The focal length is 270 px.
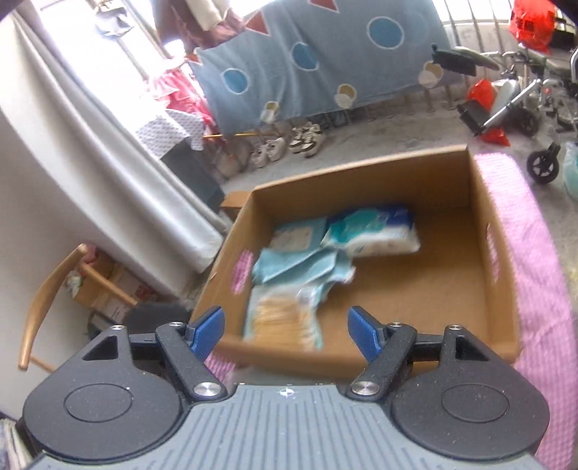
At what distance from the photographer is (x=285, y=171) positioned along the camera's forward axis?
1653mm

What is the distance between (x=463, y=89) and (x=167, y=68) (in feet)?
6.836

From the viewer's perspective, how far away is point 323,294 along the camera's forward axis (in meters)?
0.378

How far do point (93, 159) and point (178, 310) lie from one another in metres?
0.832

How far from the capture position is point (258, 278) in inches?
16.99

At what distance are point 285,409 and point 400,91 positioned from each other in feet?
5.677

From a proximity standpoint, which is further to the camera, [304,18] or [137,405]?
[304,18]

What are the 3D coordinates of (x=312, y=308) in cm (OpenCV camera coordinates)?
(3.4, 8.6, 36.3)

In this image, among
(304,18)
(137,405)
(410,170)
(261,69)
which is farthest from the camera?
(261,69)

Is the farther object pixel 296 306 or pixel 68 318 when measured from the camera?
pixel 68 318

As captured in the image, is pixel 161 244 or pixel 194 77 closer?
pixel 161 244

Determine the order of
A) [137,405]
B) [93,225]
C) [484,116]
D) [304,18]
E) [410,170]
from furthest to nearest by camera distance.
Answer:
[304,18], [93,225], [484,116], [410,170], [137,405]

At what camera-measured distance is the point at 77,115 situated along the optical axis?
766 mm

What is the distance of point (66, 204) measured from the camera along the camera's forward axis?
909mm

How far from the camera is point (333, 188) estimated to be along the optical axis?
407mm

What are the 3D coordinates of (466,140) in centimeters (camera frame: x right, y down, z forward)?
(90.9, -53.5, 107.7)

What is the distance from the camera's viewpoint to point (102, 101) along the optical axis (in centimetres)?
86.7

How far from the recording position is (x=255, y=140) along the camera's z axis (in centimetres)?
201.5

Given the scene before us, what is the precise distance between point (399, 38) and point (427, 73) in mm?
266

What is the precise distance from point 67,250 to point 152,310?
1.024m

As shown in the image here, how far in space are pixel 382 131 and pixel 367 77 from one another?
1.138 feet

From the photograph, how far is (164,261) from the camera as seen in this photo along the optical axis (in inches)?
49.04

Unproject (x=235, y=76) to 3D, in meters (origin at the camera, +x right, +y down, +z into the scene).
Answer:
(-0.353, -1.150, 1.555)
